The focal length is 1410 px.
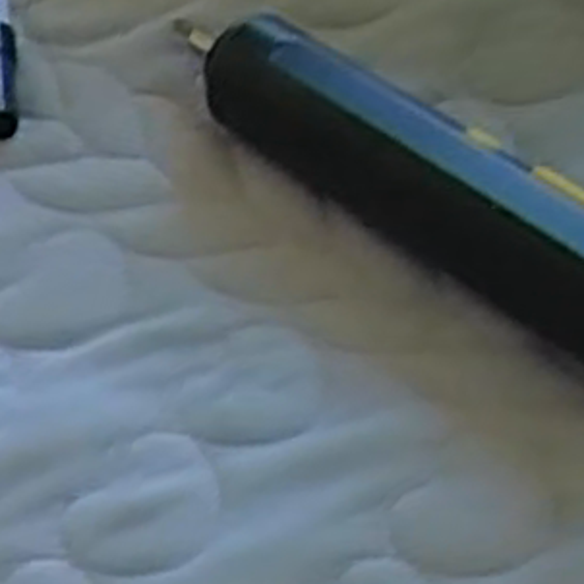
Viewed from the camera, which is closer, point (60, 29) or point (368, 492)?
point (368, 492)

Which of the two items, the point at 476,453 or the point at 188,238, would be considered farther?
the point at 188,238

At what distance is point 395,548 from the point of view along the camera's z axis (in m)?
0.343

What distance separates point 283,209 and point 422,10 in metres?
0.087

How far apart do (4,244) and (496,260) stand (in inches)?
5.52

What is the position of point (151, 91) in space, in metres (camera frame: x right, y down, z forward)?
(-0.043, -0.061, 0.436)

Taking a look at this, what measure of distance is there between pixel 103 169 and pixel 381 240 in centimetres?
8.8

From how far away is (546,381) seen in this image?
370 mm

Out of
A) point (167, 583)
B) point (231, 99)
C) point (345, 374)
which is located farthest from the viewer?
point (231, 99)

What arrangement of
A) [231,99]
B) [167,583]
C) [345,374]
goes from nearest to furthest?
[167,583], [345,374], [231,99]

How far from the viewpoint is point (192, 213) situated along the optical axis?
411 mm

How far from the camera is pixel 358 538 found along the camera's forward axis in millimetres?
344

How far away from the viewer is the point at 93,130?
1.410 ft

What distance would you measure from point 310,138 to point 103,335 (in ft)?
0.267

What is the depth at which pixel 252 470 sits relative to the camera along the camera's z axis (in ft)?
1.164

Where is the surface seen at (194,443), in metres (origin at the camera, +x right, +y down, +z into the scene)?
(-0.025, 0.039, 0.361)

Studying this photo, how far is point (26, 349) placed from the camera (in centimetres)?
38.6

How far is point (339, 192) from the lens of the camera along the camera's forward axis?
1.326 ft

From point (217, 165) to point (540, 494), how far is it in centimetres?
14.0

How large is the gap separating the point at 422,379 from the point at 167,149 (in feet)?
0.360

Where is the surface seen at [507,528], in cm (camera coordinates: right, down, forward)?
(5.3, 5.9, 34.6)

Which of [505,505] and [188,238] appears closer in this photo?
[505,505]

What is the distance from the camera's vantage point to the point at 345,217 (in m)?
0.401
